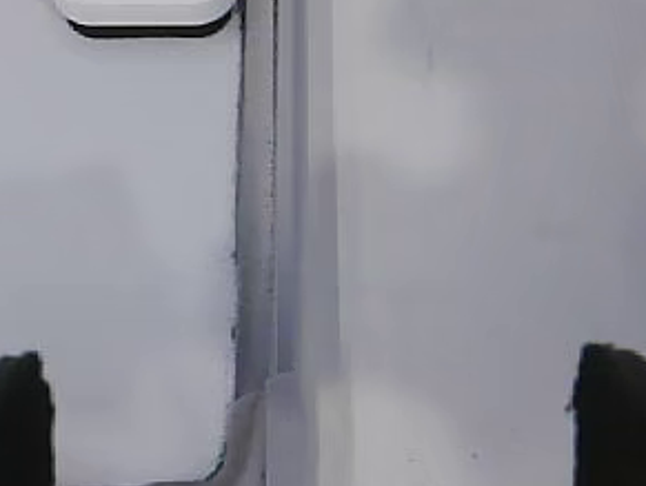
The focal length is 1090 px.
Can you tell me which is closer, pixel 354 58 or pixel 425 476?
pixel 425 476

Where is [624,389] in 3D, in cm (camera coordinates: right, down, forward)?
(2.9, 1.4, 10.7)

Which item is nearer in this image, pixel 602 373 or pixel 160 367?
pixel 602 373

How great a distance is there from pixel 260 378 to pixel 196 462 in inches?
1.09

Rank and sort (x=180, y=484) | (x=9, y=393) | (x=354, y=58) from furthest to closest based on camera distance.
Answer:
(x=354, y=58) → (x=180, y=484) → (x=9, y=393)

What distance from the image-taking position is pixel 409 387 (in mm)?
308

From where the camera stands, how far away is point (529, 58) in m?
0.361

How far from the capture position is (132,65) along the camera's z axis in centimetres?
35.1

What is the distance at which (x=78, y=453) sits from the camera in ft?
0.961

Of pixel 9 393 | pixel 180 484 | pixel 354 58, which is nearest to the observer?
pixel 9 393

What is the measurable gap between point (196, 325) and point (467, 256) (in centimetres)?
8.3

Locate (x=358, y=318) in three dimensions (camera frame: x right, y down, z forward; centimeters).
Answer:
(1.0, 2.2, 31.7)

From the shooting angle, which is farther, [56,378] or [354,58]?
[354,58]

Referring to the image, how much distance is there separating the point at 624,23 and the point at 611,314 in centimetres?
10.9

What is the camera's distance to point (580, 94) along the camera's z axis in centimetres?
35.5

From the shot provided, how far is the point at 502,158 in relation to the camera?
0.343 metres

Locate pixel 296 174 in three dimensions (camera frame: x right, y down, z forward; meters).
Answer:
(-0.008, -0.021, 0.332)

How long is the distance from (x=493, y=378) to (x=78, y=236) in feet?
0.419

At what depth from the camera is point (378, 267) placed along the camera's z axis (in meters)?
0.325

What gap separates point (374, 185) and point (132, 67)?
8.8cm

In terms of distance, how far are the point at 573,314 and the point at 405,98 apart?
0.088 meters

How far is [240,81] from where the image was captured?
1.141ft

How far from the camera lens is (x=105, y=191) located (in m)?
0.330
